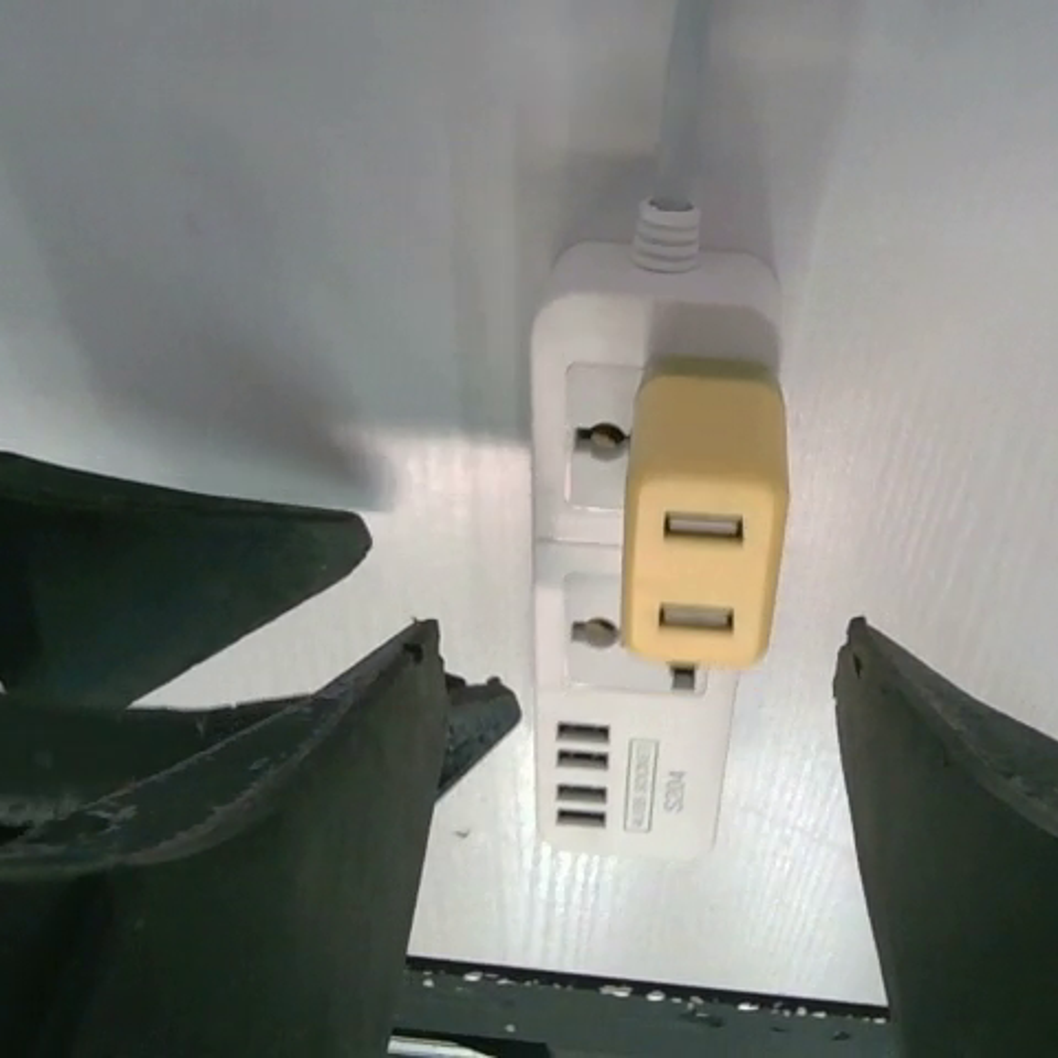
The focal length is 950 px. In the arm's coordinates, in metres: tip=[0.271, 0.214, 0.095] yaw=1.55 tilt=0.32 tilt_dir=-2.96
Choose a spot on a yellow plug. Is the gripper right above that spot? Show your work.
Yellow plug: pixel (704, 486)
Spot straight below the gripper: (645, 601)
Offset right in the picture ≈ 0.009 m
Offset up in the picture ≈ 0.022 m
Picture right, in the arm's axes = (cos(yaw), sin(yaw)) = (cos(1.55), sin(1.55)) = (0.021, 1.000)
Picture up, in the arm's axes = (-sin(yaw), cos(yaw)) = (-1.000, 0.021)
Move = offset right × picture right + offset up × picture up = 0.009 × (0.021, 1.000) + 0.022 × (-1.000, 0.021) = (-0.022, 0.009) m
Goal = tip + move = (0.271, 0.214) + (-0.022, 0.009) = (0.249, 0.223) m
Distance to move = √((-0.022)² + 0.009²) = 0.024 m
Lined up (within 0.02 m)? 0.024 ≥ 0.02, so no
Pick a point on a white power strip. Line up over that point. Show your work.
White power strip: pixel (633, 717)
Spot straight below the gripper: (645, 601)
Offset right in the picture ≈ -0.006 m
Offset up in the picture ≈ -0.068 m
Picture right, in the arm's axes = (cos(yaw), sin(yaw)) = (cos(1.55), sin(1.55)) = (0.021, 1.000)
Picture up, in the arm's axes = (-sin(yaw), cos(yaw)) = (-1.000, 0.021)
Move = offset right × picture right + offset up × picture up = -0.006 × (0.021, 1.000) + (-0.068) × (-1.000, 0.021) = (0.068, -0.007) m
Goal = tip + move = (0.271, 0.214) + (0.068, -0.007) = (0.339, 0.207) m
Distance to move = √(0.068² + (-0.007)²) = 0.068 m
Lined up before the move (within 0.02 m)? 0.068 ≥ 0.02, so no
